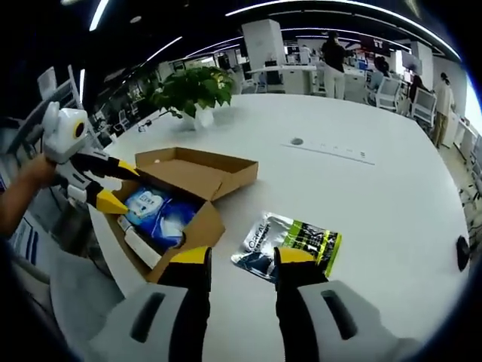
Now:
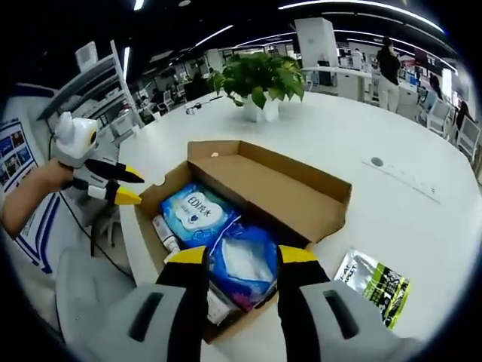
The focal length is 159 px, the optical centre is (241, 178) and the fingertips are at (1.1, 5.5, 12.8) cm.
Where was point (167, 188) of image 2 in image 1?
[124, 191]
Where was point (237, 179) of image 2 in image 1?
[171, 175]
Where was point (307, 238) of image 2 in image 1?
[205, 199]
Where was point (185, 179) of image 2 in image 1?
[137, 184]
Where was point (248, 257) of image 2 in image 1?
[177, 224]
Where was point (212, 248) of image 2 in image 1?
[155, 224]
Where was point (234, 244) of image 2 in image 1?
[168, 218]
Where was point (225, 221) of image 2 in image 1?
[162, 204]
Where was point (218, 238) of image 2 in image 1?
[158, 216]
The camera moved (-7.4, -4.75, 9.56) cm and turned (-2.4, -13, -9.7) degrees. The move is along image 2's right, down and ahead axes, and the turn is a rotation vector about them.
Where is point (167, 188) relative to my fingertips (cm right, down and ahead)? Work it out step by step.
Same point in image 1: (124, 191)
Lens distortion: too large to triangulate
Estimated depth ≈ 31.5 cm
Right of the camera ≈ -16.0 cm
Down from the camera ≈ 2.1 cm
From the fingertips = (right, down, depth) - fingertips = (-16.0, 2.1, 31.5) - (1.1, 5.5, 12.8) = (-17.1, -3.4, 18.7) cm
If I closed now, would that point be between the fingertips? no
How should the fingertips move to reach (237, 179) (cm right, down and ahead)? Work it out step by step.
Same point in image 1: (171, 175)
Lens distortion: too large to triangulate
Estimated depth ≈ 26.8 cm
Right of the camera = (x - centre x) × depth / focal length = (237 - 241) × 26.8 / 159 = -0.7 cm
Down from the camera = (y - centre y) × depth / focal length = (179 - 178) × 26.8 / 159 = 0.2 cm
From the fingertips = (right, down, depth) - fingertips = (-0.7, 0.2, 26.8) - (1.1, 5.5, 12.8) = (-1.8, -5.3, 14.0) cm
If I closed now, would that point be between the fingertips? no
